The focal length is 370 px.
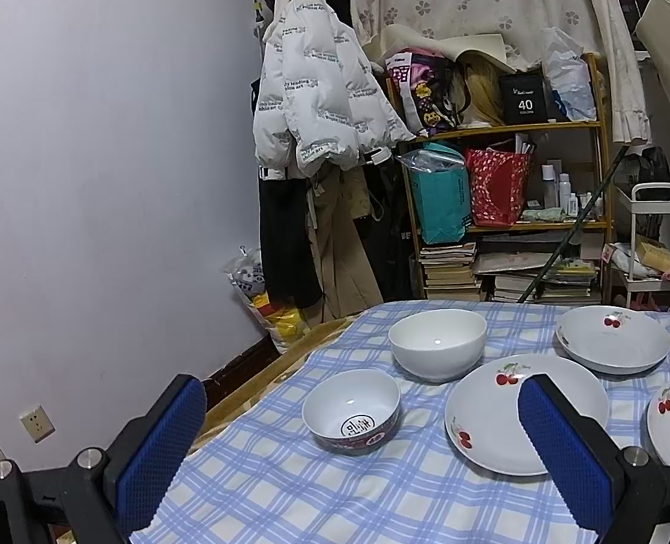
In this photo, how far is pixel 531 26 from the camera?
3.226 ft

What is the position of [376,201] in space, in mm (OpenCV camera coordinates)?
(154, -263, 1359)

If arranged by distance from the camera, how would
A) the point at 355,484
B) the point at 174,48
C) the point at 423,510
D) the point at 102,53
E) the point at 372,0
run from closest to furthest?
the point at 423,510 → the point at 355,484 → the point at 102,53 → the point at 174,48 → the point at 372,0

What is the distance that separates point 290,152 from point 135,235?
557mm

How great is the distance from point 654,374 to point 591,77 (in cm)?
95.6

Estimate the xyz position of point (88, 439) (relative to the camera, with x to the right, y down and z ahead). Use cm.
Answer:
(-78.8, 52.2, 89.0)

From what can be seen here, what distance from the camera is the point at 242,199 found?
4.553ft

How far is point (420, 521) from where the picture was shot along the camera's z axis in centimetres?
27.7

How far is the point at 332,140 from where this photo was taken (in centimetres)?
90.5

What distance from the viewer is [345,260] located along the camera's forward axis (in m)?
1.304

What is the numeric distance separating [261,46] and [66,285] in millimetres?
1242

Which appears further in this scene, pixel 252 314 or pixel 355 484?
pixel 252 314

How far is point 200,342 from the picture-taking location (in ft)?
4.128

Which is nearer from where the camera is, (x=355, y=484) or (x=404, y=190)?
(x=355, y=484)

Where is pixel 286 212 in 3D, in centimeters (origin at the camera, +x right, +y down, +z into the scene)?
(-16.0, -19.6, 120.4)

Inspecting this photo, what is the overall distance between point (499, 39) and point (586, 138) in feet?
1.596

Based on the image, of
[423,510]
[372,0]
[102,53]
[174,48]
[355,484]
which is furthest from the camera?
[372,0]

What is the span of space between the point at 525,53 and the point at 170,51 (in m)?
1.303

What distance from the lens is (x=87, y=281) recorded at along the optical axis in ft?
3.068

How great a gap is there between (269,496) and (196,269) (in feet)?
3.367

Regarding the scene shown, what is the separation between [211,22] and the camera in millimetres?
1194

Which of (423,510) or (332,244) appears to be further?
(332,244)

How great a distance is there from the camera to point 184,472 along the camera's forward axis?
1.279ft
